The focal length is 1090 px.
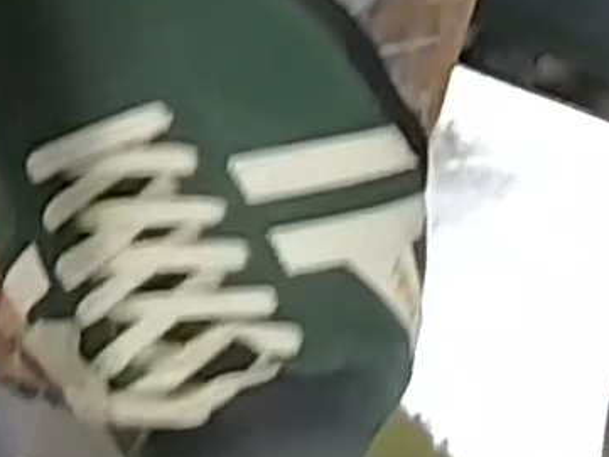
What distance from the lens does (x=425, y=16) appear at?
0.481 metres

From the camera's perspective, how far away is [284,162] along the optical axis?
0.365 m

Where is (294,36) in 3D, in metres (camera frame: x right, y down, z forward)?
(-0.004, -0.065, 0.365)

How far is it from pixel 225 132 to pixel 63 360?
0.305ft

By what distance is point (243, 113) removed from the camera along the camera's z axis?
359 millimetres

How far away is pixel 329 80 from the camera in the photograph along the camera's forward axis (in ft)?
1.221

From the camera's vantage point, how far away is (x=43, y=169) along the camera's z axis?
1.170 feet

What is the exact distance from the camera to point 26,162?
35.7 cm

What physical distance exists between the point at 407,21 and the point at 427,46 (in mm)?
14

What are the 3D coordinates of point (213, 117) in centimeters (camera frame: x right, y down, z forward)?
(-3.0, -3.7, 35.4)

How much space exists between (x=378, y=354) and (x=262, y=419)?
0.058 meters

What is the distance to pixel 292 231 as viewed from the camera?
0.366 metres

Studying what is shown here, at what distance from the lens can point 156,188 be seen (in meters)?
0.359

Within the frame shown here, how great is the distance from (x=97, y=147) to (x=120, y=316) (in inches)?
2.29

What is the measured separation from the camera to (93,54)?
34.3 cm

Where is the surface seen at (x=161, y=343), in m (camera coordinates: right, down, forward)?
(-0.049, 0.038, 0.373)
